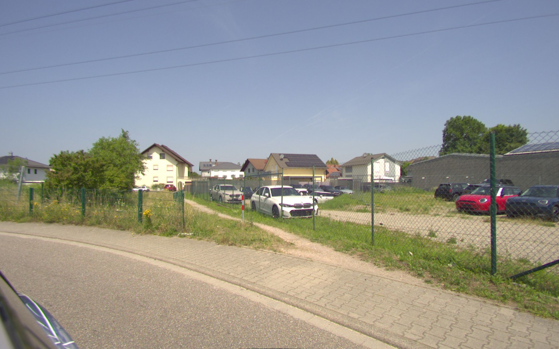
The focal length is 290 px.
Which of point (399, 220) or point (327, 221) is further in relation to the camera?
point (399, 220)

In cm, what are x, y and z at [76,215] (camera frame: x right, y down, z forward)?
(-608, 126, 887)

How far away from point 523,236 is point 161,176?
69777 millimetres

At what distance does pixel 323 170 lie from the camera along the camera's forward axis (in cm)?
5473

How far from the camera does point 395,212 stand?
15880 mm

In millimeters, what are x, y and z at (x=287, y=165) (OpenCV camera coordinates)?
(2242, -1389, 52664)

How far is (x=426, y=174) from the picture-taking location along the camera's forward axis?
43189 millimetres

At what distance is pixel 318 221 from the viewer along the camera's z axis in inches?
425

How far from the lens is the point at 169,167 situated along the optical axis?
69645 millimetres

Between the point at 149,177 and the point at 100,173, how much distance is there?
50.3 meters

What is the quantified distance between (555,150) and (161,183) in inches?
2695

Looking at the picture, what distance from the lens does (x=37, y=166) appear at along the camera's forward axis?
7688 cm

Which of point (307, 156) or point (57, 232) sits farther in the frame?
point (307, 156)

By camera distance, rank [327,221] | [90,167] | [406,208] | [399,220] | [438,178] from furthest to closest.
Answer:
[438,178]
[90,167]
[406,208]
[399,220]
[327,221]

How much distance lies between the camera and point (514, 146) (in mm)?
65762

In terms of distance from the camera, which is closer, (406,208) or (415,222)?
(415,222)

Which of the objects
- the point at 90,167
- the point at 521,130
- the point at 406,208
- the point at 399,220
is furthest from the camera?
the point at 521,130

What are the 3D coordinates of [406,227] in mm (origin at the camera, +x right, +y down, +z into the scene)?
(4727, 1885, 10492)

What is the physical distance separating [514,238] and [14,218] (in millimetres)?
15786

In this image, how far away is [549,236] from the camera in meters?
8.67

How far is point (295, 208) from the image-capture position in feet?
37.9

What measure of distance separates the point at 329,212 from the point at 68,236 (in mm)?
12930

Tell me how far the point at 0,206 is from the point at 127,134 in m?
47.9
